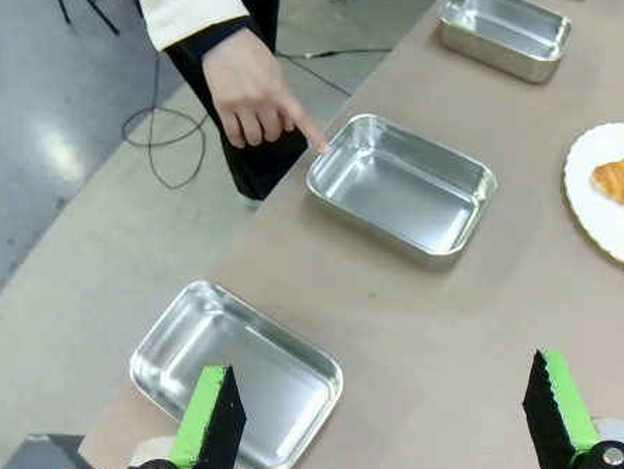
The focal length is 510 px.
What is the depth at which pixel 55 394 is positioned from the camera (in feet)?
4.760

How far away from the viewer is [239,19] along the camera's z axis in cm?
53.7

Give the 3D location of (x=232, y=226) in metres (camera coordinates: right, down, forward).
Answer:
(-0.262, -0.026, 1.668)

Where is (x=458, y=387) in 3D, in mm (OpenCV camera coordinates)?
(142, 151, 474)

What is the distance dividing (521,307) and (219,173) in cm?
141.3

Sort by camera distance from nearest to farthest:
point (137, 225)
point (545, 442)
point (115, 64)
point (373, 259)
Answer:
point (545, 442)
point (373, 259)
point (137, 225)
point (115, 64)

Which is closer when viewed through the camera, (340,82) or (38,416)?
(38,416)

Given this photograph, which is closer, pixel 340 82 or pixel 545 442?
pixel 545 442

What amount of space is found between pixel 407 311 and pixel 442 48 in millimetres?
411

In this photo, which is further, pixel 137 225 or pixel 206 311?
pixel 137 225

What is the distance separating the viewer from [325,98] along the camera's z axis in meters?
1.881

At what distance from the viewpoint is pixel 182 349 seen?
0.505m

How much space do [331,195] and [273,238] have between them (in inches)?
3.22

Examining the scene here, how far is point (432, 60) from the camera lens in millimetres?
695

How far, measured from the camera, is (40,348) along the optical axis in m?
1.531

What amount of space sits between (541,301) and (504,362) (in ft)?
0.267

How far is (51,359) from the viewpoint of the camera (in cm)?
150.8

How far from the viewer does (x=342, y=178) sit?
0.592m

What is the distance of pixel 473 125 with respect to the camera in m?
0.630

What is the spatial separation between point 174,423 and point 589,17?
863mm

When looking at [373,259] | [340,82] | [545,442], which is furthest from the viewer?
[340,82]

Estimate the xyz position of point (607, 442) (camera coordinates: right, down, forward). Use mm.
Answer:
(62, 44, 90)

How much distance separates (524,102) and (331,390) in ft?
1.509
